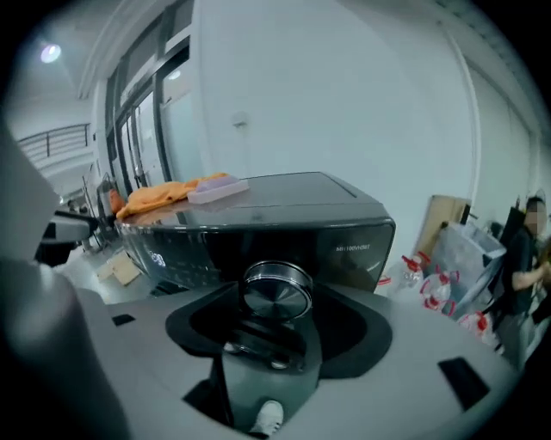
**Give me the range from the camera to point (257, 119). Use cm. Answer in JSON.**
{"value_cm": 70.3}

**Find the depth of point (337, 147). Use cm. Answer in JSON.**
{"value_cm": 65.9}

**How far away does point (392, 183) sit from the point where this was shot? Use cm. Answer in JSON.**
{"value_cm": 63.4}

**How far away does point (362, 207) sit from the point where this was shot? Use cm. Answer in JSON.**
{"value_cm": 9.5}

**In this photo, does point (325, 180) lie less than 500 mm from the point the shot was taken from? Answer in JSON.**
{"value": true}

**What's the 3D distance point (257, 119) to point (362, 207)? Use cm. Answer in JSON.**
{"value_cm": 88.9}

